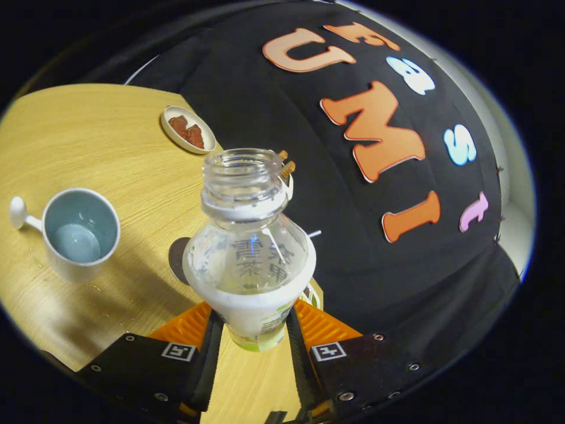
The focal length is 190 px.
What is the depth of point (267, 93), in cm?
52.6
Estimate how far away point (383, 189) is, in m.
0.561
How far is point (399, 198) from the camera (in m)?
0.556
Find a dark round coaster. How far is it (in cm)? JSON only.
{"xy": [178, 259], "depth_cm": 27.6}
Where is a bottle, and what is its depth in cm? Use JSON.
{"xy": [251, 259], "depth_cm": 7.7}
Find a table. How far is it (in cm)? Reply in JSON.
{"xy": [109, 147], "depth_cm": 25.1}
